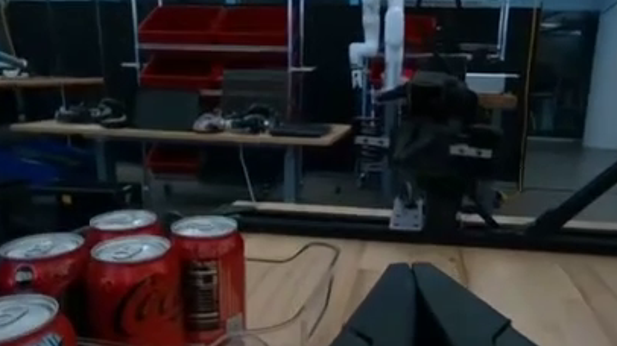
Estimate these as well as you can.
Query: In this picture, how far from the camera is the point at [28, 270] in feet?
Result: 1.1 feet
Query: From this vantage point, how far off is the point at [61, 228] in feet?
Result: 8.6 feet
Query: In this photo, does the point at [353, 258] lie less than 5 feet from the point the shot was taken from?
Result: Yes
